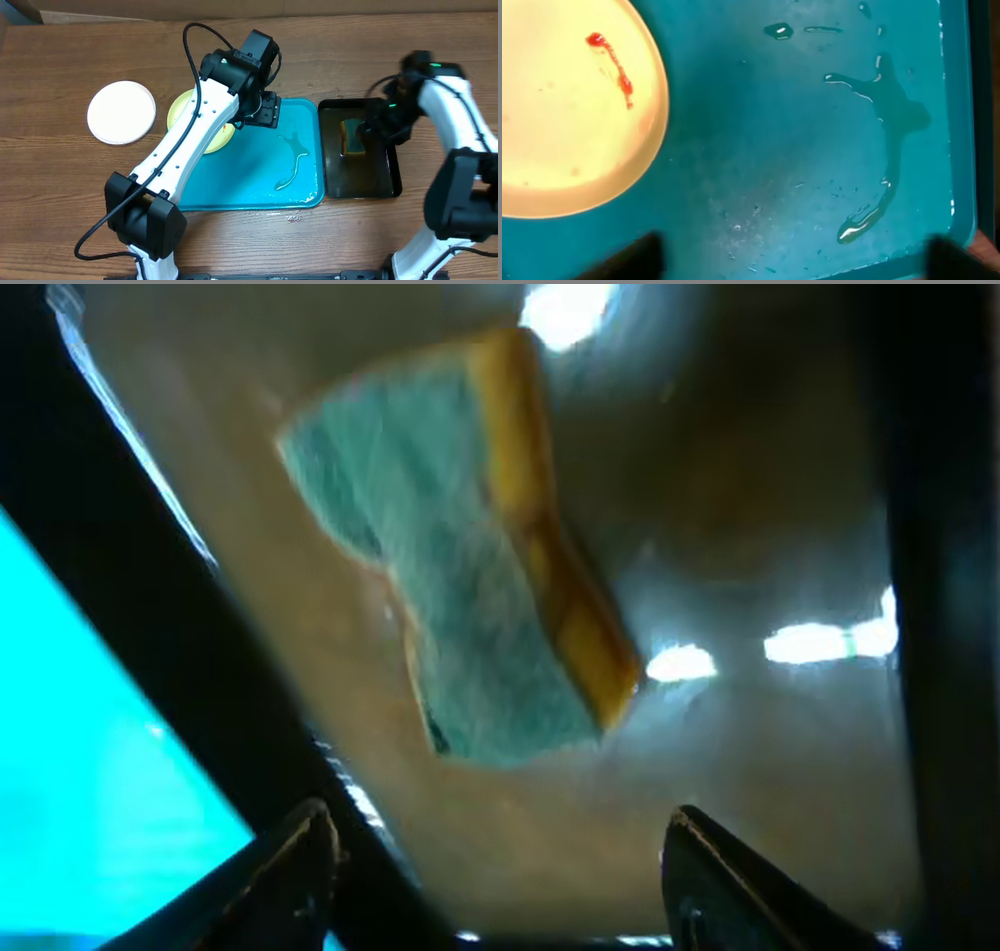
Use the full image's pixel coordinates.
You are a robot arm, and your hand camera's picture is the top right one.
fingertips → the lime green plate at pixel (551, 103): 0.219 m
